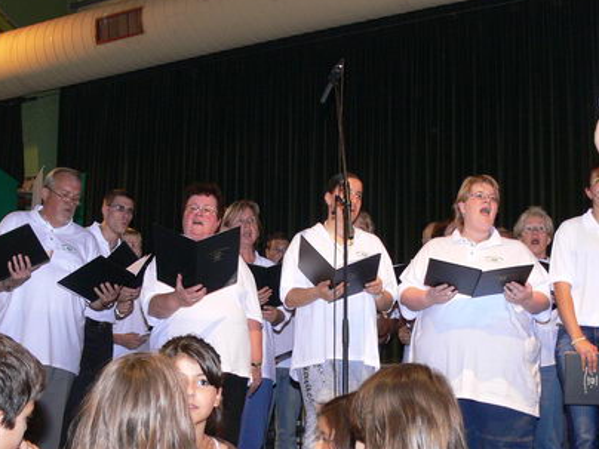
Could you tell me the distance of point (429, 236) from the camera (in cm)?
537

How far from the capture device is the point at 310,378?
13.8ft

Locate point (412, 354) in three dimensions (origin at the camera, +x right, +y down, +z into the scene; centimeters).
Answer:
(46, 53, 415)

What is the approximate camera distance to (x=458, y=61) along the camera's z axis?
8108mm

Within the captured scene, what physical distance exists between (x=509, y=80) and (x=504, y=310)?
4133mm

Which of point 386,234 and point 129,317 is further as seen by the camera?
point 386,234

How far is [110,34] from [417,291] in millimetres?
5472

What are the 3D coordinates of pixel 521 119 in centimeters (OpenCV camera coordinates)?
(165, -78, 771)

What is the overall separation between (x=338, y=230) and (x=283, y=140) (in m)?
4.77

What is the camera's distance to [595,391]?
151 inches

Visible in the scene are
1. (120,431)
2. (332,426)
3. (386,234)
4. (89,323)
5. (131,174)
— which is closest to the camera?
(120,431)

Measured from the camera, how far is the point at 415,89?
8.29 meters

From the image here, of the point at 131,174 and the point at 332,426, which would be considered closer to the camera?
the point at 332,426

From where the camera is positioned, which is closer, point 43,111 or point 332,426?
point 332,426

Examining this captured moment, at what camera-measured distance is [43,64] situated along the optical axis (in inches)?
356

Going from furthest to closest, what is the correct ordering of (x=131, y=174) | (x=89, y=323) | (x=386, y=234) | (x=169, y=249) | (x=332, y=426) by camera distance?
1. (x=131, y=174)
2. (x=386, y=234)
3. (x=89, y=323)
4. (x=169, y=249)
5. (x=332, y=426)

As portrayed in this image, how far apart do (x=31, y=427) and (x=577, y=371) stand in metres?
2.16

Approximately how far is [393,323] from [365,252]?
118cm

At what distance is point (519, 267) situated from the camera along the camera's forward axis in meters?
3.81

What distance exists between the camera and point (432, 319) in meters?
4.09

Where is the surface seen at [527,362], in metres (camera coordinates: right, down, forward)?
(0.90, 0.54, 4.03)

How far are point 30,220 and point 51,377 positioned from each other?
27.7 inches

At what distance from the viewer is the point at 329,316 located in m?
4.19
